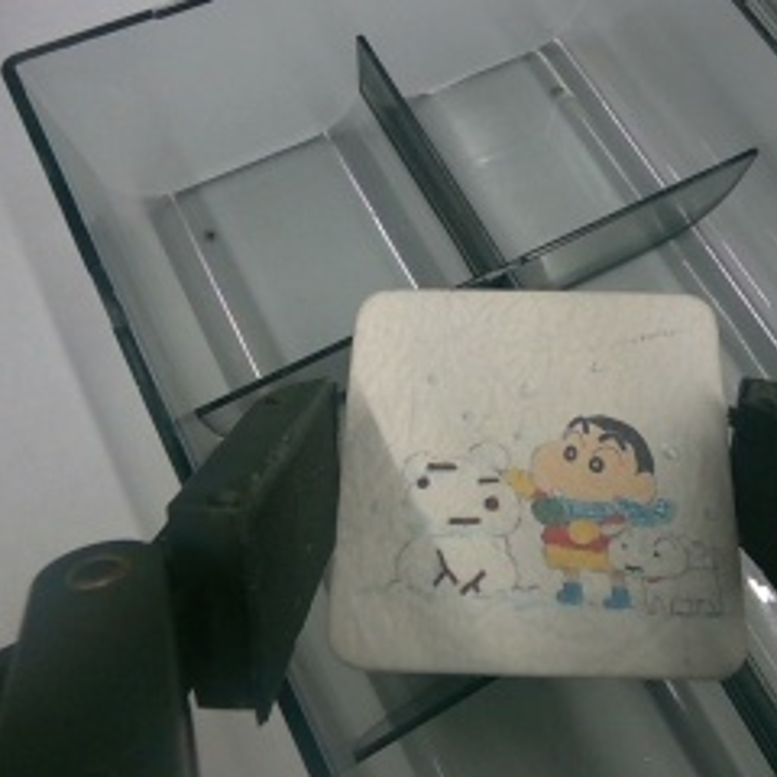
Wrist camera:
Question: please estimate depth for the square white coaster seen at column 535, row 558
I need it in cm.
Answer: 9.1 cm or so.

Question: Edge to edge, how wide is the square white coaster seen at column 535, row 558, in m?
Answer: Looks like 0.052 m.

